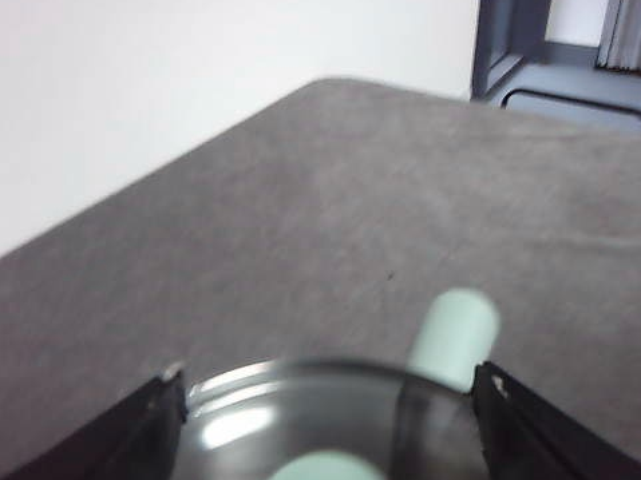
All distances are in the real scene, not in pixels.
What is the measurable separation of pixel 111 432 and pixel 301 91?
73.4cm

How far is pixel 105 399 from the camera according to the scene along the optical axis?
1.254ft

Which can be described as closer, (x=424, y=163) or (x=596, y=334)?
(x=596, y=334)

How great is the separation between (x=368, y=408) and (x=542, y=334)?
258mm

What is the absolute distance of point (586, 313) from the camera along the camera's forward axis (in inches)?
17.29

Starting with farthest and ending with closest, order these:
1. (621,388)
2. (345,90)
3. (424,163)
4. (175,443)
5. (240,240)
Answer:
1. (345,90)
2. (424,163)
3. (240,240)
4. (621,388)
5. (175,443)

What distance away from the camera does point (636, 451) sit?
34.5 cm

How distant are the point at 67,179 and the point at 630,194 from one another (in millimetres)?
517

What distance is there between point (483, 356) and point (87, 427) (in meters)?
0.19

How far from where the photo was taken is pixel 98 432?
3.72 inches

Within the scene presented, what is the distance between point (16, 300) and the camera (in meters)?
0.46

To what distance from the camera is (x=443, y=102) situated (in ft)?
2.48

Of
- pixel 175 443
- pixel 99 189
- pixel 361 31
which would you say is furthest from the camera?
pixel 361 31

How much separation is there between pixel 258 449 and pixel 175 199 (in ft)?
1.33

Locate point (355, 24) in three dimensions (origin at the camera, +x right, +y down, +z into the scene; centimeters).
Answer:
(5.0, -31.1, 87.7)

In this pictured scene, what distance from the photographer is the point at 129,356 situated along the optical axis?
1.350 feet

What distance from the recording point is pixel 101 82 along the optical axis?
0.54m

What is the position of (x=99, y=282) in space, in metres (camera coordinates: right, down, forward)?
(-0.171, 0.033, 0.476)

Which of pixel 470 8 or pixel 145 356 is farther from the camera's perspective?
pixel 470 8

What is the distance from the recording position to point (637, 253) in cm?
49.6

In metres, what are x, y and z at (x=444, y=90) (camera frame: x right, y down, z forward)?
(0.258, -0.311, 1.256)

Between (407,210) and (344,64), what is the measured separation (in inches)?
15.77

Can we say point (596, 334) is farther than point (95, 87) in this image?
No
